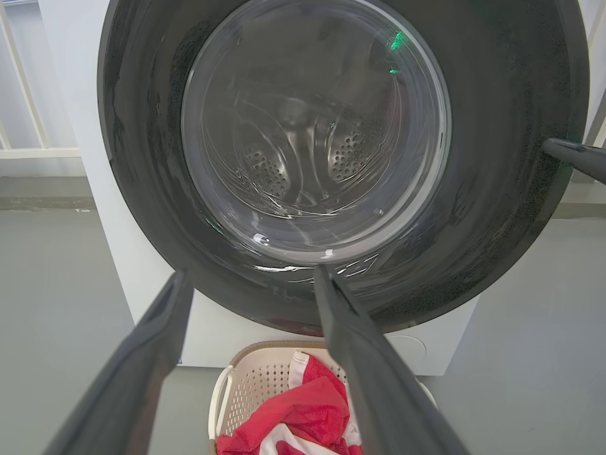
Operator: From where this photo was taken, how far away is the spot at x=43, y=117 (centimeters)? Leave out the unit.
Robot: 95
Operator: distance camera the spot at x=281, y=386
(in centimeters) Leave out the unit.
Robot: 50
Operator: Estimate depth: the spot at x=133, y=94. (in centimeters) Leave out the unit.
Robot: 30
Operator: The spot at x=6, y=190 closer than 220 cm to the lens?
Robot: Yes
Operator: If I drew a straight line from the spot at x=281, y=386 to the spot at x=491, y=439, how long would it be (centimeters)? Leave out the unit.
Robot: 34
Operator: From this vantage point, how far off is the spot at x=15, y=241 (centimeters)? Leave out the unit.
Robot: 90
